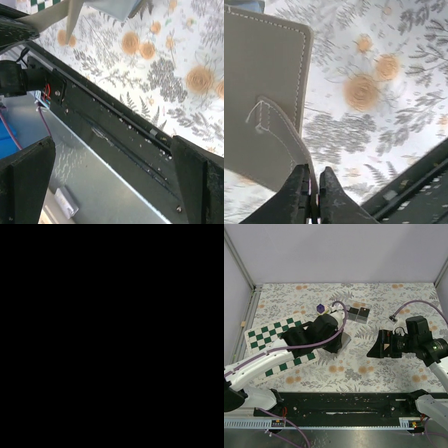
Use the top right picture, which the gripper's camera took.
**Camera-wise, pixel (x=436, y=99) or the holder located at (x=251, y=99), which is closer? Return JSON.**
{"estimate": "holder located at (x=251, y=99)"}

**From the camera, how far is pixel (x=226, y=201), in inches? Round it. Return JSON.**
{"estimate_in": 13}

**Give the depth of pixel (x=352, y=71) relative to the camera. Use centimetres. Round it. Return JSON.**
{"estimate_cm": 37}

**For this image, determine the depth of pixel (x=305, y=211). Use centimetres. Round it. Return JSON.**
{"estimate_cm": 9}

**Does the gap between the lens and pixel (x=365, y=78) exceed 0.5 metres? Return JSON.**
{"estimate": false}

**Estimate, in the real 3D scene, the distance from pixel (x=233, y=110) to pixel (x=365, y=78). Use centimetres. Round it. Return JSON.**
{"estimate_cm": 21}

